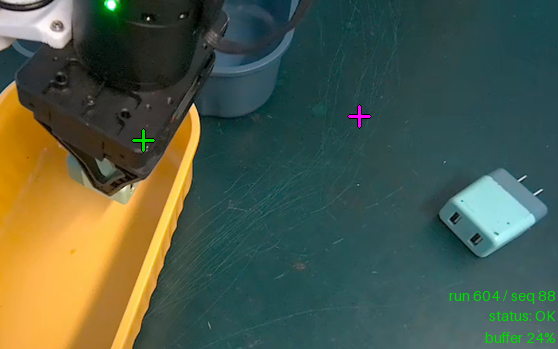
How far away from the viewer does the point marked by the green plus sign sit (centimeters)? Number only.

16.2

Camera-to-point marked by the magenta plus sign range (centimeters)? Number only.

36.3

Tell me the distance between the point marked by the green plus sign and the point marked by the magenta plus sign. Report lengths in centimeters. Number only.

23.5

